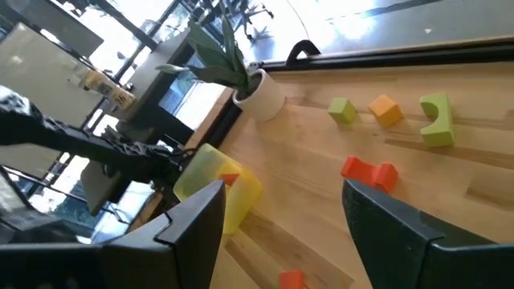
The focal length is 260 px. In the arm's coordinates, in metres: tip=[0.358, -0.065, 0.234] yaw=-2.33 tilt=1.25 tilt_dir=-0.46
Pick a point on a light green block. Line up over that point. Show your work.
Light green block: at (438, 135)
Going straight down, the gripper lands: below the image
Offset right in the image ≈ 0.070 m
Offset up in the image ≈ 0.157 m
Image right, in the arm's axes = (cos(yaw), sin(yaw)) = (cos(-2.33), sin(-2.33)) = (-0.688, -0.725)
Image up, in the arm's axes = (-sin(yaw), cos(yaw)) = (0.725, -0.688)
Move = offset right * image right + offset up * image up = 0.070 * (-0.688, -0.725) + 0.157 * (0.725, -0.688) = (0.066, -0.159) m
New position = tip + move = (0.358, -0.065) + (0.066, -0.159) = (0.424, -0.224) m
Distance to move = sqrt(0.066^2 + (-0.159)^2) = 0.172 m
Lined up before moving (within 0.02 m)? 0.172 >= 0.02, so no
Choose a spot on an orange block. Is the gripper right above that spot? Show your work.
Orange block: at (384, 108)
Going straight down, the gripper lands: below the image
Offset right in the image ≈ 0.034 m
Offset up in the image ≈ 0.229 m
Image right, in the arm's axes = (cos(yaw), sin(yaw)) = (cos(-2.33), sin(-2.33)) = (-0.688, -0.725)
Image up, in the arm's axes = (-sin(yaw), cos(yaw)) = (0.725, -0.688)
Move = offset right * image right + offset up * image up = 0.034 * (-0.688, -0.725) + 0.229 * (0.725, -0.688) = (0.143, -0.182) m
New position = tip + move = (0.358, -0.065) + (0.143, -0.182) = (0.501, -0.247) m
Distance to move = sqrt(0.143^2 + (-0.182)^2) = 0.231 m
Lined up (within 0.02 m)? 0.231 >= 0.02, so no
